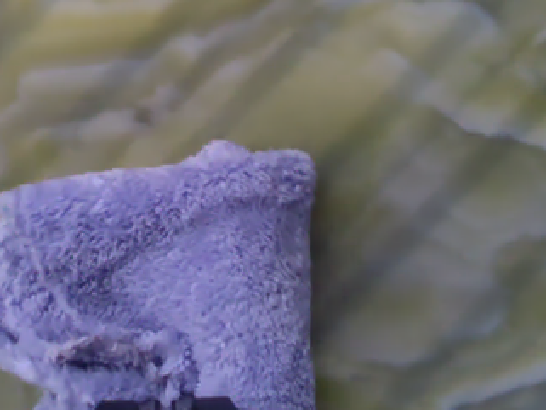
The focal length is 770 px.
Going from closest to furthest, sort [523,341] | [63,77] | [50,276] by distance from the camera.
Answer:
[50,276]
[63,77]
[523,341]

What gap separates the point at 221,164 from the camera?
238mm

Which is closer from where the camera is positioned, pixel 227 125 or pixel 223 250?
pixel 223 250

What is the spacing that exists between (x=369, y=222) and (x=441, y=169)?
0.108ft

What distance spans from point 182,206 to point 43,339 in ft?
0.187

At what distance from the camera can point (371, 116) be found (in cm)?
29.2

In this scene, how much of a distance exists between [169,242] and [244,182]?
0.029 metres

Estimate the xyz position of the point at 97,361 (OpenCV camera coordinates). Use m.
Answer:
(-0.051, 0.046, 0.220)

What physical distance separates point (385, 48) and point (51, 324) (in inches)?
6.22

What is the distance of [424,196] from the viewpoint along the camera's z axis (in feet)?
0.969

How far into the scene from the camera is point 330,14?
11.36 inches

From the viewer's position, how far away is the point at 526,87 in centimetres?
29.9

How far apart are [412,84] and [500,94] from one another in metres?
0.033

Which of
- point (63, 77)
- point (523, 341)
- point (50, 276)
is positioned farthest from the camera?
point (523, 341)

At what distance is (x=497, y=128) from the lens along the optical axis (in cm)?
29.8

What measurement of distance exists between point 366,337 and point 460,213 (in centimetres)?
5.8

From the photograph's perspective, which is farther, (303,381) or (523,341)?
(523,341)

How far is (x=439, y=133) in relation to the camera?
0.969 ft

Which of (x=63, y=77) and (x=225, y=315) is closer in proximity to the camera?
(x=225, y=315)

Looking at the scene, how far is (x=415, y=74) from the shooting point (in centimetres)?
29.3

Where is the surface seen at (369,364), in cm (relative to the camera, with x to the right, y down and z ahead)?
(3.6, 6.0, 29.5)

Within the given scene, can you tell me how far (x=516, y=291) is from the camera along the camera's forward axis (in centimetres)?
30.1

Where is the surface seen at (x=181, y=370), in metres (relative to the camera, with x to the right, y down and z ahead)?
(-0.027, 0.048, 0.222)
